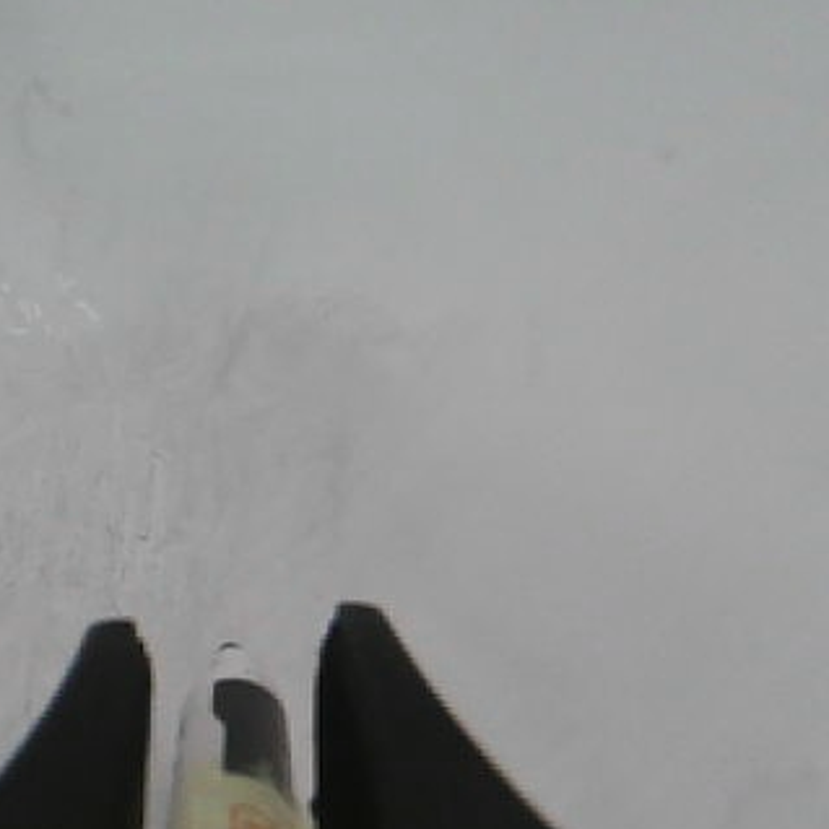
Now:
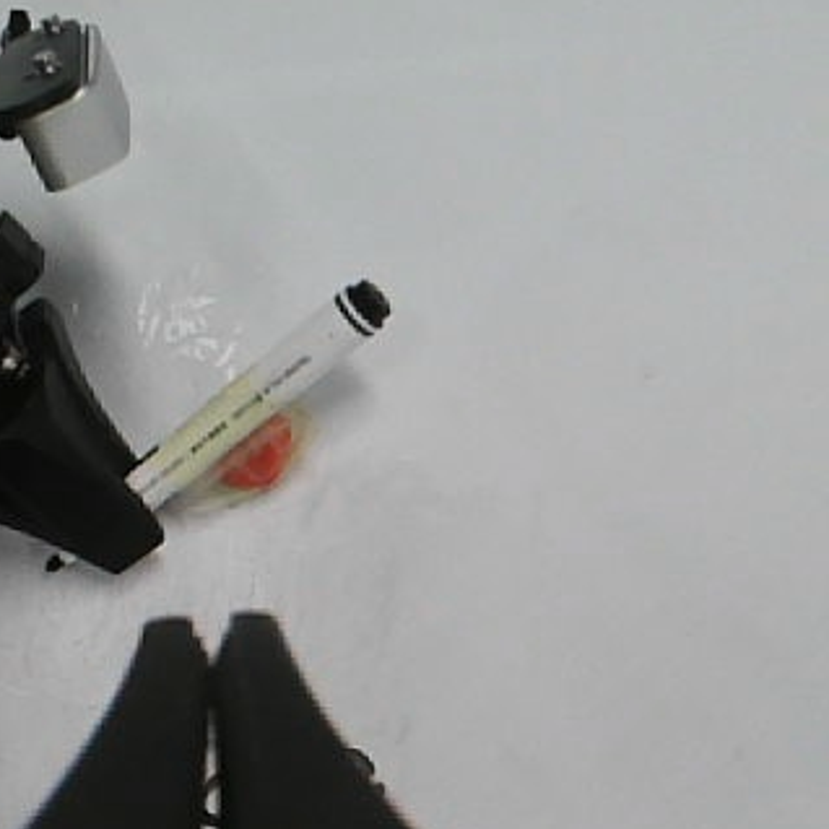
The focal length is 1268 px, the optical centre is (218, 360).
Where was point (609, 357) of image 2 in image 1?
[610, 142]
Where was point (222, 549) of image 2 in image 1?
[106, 426]
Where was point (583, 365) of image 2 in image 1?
[577, 154]
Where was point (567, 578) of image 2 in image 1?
[580, 422]
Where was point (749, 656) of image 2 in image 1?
out of view
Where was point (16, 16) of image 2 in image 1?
moved
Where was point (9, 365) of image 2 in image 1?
moved
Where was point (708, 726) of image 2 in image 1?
[792, 599]
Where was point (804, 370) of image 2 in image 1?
out of view
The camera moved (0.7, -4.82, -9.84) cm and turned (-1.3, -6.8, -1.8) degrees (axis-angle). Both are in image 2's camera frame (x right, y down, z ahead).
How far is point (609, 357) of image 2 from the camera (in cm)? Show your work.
Match in image 1: (610, 142)
Lens distortion: small
With the camera's turn undone = (610, 142) rotated by (1.3, 6.8, 1.8) degrees = (792, 117)
Shift in y = 117 - 357 = -240 px
Pixels from centre = 117 - 360 = -243 px
Depth = (focal length · move down - pixels from centre · move ahead) / shift = (1268 · (-4.82) - (-243) · (-9.84)) / (-240) = (-6111.76 - 2391.12) / (-240) = -8502.88 / (-240) = 35.4 cm
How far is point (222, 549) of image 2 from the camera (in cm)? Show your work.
Match in image 1: (106, 426)
Lens distortion: small
With the camera's turn undone = (106, 426) rotated by (1.3, 6.8, 1.8) degrees = (255, 396)
Shift in y = 396 - 549 = -153 px
Pixels from centre = 396 - 360 = 36 px
Depth = (focal length · move down - pixels from centre · move ahead) / shift = (1268 · (-4.82) - 36 · (-9.84)) / (-153) = (-6111.76 - (-354.24)) / (-153) = -5757.52 / (-153) = 37.6 cm
